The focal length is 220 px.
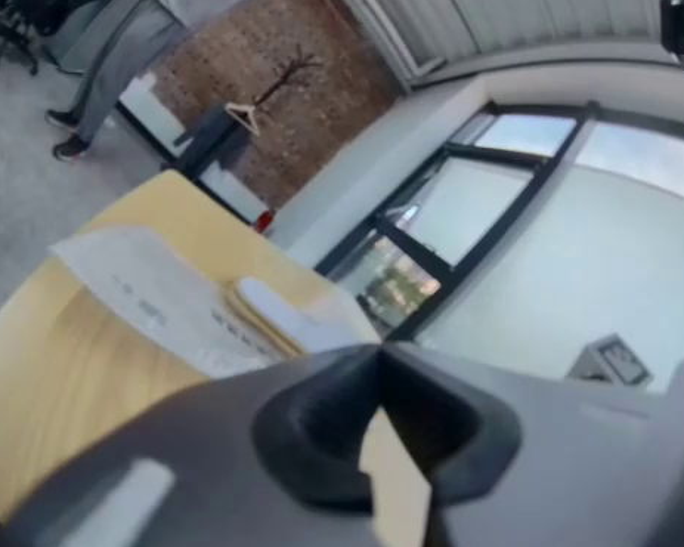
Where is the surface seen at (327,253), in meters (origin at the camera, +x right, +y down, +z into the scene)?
(-0.112, -0.147, 1.667)

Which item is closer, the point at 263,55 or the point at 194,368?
the point at 194,368

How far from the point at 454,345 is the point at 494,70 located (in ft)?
6.933

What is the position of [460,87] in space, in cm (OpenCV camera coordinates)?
(96.0, -154.5, 130.0)

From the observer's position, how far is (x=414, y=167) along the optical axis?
150.0 centimetres

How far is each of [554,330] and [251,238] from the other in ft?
3.336

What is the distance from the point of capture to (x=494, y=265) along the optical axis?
0.870m

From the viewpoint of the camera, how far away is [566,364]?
1.729 feet

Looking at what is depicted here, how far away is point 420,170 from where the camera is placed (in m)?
1.494

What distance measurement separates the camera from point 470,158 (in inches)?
50.51

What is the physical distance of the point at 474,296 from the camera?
890mm

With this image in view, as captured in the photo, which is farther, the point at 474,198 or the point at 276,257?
the point at 474,198

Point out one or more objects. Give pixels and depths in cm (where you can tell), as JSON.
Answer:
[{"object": "person", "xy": [152, 19]}, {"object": "slipper", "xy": [279, 308], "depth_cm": 30.8}, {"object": "bag", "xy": [138, 284]}]

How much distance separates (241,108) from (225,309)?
82.86 inches

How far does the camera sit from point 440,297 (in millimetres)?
885

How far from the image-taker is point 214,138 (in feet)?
5.498

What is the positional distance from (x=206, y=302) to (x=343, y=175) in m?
1.722

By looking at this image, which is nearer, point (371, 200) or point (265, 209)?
point (371, 200)
